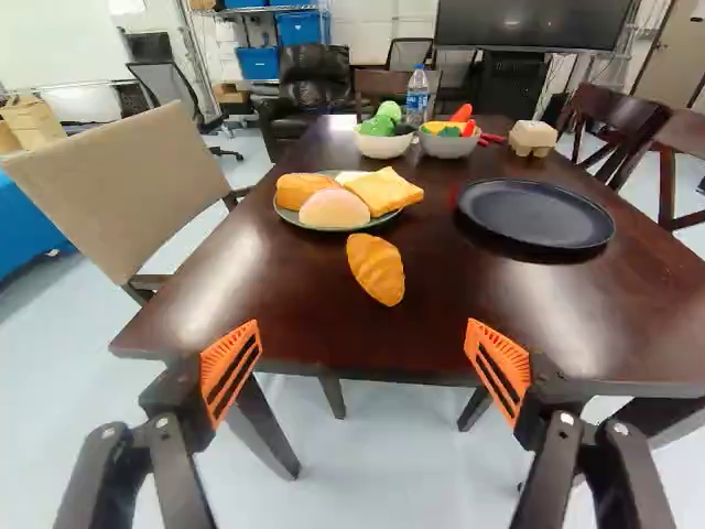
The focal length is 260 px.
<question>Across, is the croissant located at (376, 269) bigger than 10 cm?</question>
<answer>No.</answer>
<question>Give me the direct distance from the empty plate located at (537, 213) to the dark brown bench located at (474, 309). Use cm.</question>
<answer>30.2</answer>
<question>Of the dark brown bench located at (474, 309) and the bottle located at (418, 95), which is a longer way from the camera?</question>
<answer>bottle</answer>
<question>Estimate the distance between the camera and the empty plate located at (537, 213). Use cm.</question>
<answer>48.8</answer>
